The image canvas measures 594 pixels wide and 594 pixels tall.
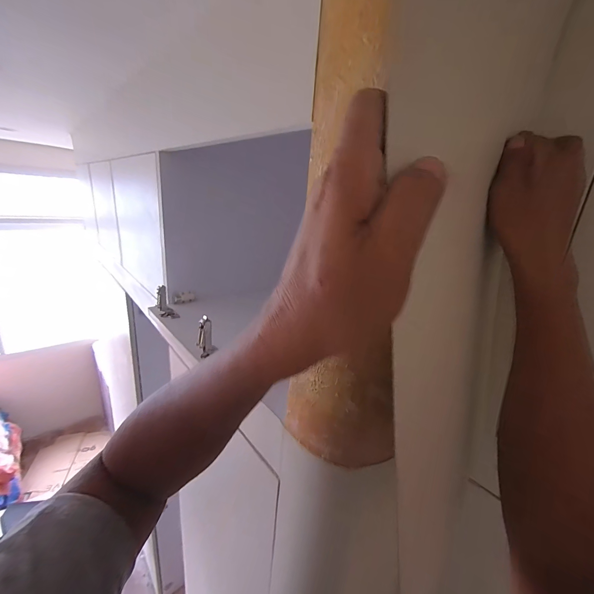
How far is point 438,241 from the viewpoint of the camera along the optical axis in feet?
1.038

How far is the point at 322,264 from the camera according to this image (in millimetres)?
134

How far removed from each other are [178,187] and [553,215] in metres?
0.690

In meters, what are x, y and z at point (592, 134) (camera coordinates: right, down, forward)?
(0.441, -0.242, 0.433)

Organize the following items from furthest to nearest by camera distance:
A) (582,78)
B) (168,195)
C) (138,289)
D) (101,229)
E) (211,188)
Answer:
(101,229) > (138,289) > (211,188) > (168,195) > (582,78)

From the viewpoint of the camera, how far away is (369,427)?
1.079 feet

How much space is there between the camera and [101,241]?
1459 mm

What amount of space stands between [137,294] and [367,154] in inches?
41.79

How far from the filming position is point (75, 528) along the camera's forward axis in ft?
0.703

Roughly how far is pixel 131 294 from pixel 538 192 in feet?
3.679

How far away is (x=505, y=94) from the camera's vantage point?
322 mm

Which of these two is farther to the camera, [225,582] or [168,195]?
[225,582]

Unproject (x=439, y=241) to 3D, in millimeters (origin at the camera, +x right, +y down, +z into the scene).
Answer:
(156, -61, 316)

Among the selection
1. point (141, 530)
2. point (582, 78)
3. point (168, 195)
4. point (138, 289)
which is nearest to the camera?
point (141, 530)

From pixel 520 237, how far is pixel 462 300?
8.2cm

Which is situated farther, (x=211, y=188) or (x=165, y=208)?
(x=211, y=188)

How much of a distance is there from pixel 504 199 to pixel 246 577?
1481 millimetres

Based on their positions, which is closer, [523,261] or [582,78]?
[523,261]

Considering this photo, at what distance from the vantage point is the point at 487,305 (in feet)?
1.048

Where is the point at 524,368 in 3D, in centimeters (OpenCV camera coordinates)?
(21.7, 6.8, 27.7)

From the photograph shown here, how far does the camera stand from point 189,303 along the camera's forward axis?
0.770m

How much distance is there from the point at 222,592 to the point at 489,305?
1.511 meters

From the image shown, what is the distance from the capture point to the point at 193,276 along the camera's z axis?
0.779m
